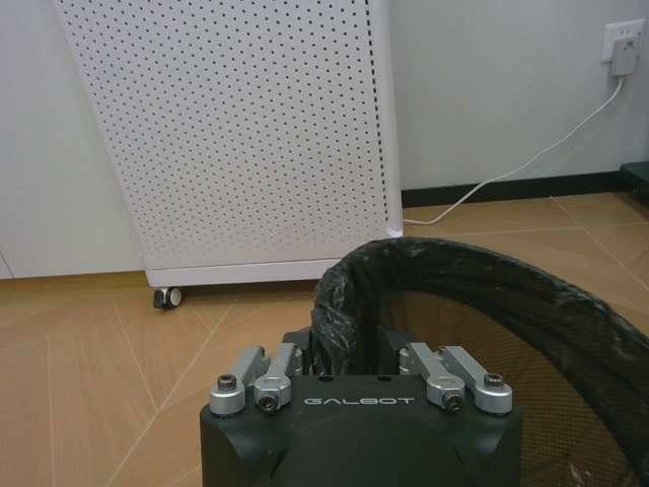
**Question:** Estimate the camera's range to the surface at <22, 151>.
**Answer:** 0.83 m.

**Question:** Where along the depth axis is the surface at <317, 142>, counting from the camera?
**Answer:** 0.68 m.

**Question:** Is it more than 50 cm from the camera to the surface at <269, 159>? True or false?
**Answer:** True.

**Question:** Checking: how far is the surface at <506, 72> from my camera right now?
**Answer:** 1.06 m.

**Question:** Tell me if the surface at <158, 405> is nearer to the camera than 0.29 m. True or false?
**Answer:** False.

